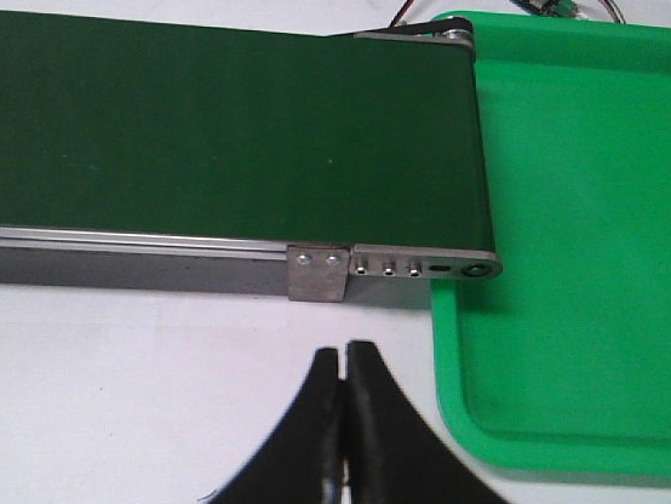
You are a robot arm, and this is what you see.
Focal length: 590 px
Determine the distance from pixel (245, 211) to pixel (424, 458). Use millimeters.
approx 244 millimeters
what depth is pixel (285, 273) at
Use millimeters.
It's about 335 millimeters away.
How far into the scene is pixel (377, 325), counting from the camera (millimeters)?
The depth is 360 millimeters.
